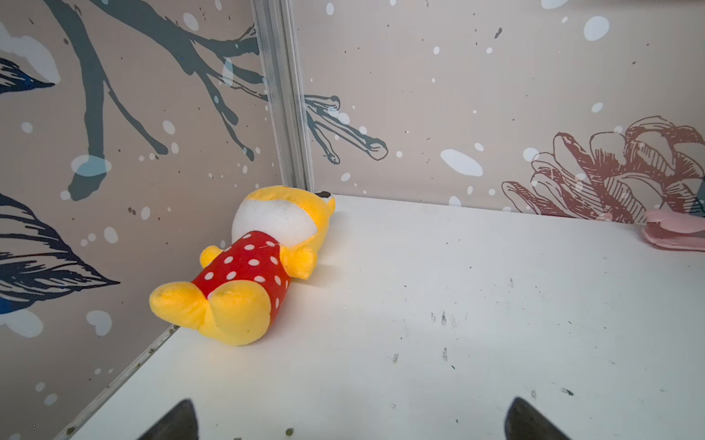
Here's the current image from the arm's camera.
- depth check: the spot at (20,198) vs the spot at (574,170), which is farther
- the spot at (574,170)
- depth check: the spot at (267,286) vs the spot at (289,208), which is farther
- the spot at (289,208)
- depth check: the spot at (161,4) vs the spot at (407,208), which is farther
- the spot at (407,208)
- Where along the depth axis is the spot at (112,222), counting from the camera?
- about 11.3 inches
- Could you work out the distance between the spot at (289,208) and the spot at (161,4)?
- about 9.0 inches
